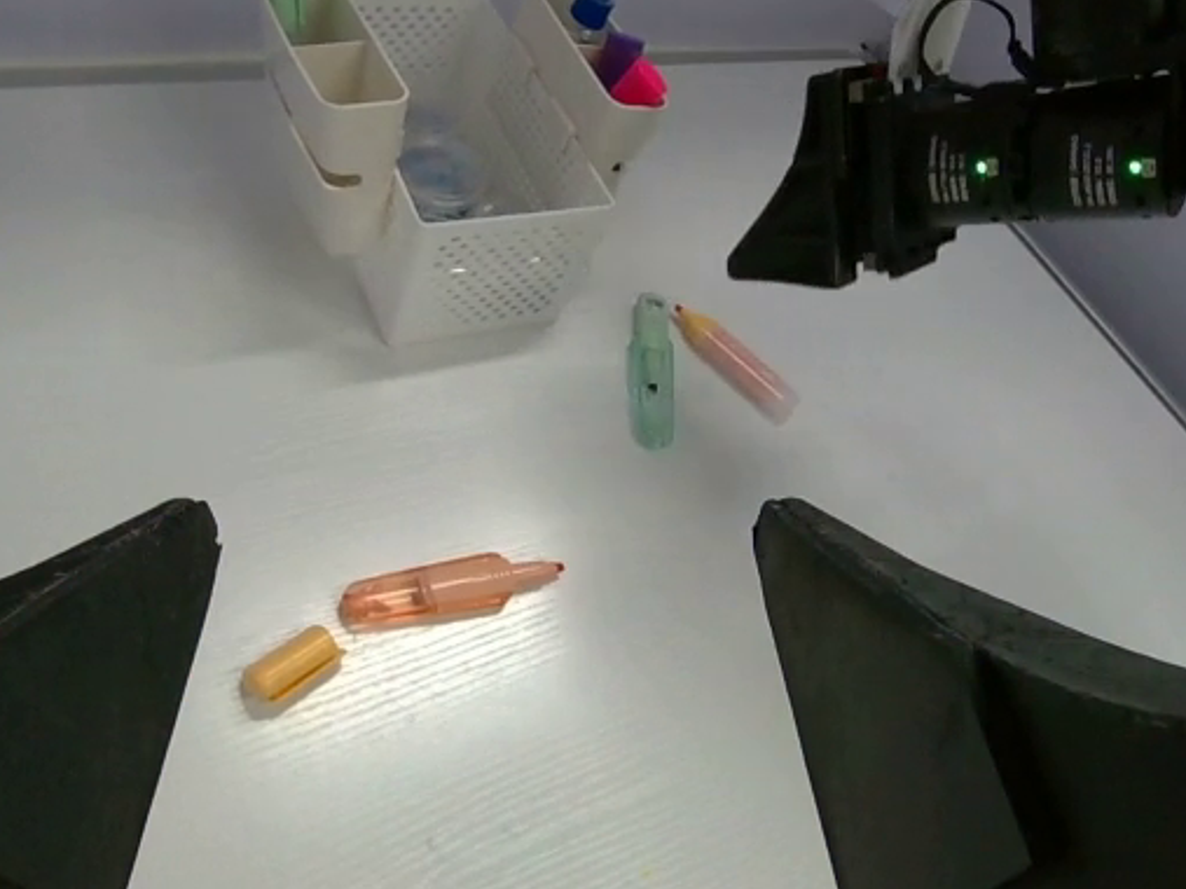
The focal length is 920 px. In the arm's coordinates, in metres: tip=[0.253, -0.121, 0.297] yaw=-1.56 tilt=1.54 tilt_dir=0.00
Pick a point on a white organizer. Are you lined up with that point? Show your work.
White organizer: pixel (499, 272)
Where the gripper would land if it went straight down: (316, 869)
Error right in the image ≈ 0.058 m
Error up in the image ≈ 0.295 m
Image right, in the arm's axes = (cos(yaw), sin(yaw)) = (cos(-1.56), sin(-1.56)) = (0.011, -1.000)
Image up, in the arm's axes = (-sin(yaw), cos(yaw)) = (1.000, 0.011)
Move = error right · image right + error up · image up = 0.058 · (0.011, -1.000) + 0.295 · (1.000, 0.011) = (0.296, -0.055) m
Goal = tip + move = (0.253, -0.121) + (0.296, -0.055) = (0.549, -0.176) m
Distance to move = √(0.296² + (-0.055)²) = 0.301 m
Lined up (within 0.02 m)? 0.301 ≥ 0.02, so no
